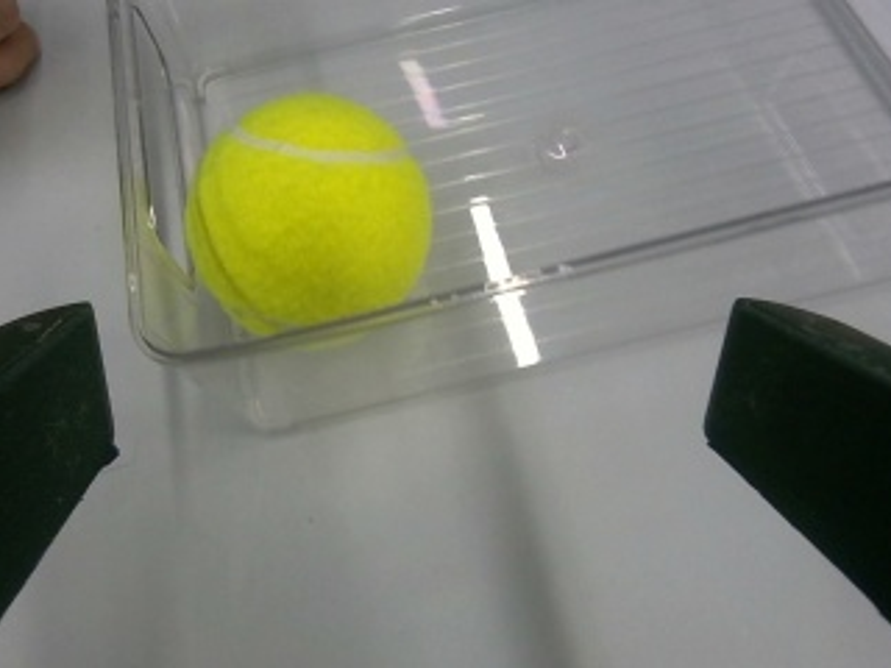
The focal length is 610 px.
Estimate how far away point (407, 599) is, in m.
0.169
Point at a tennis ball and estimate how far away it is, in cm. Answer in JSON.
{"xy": [310, 196], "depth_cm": 13.9}
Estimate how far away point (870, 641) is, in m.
0.155
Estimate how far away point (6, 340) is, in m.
0.075
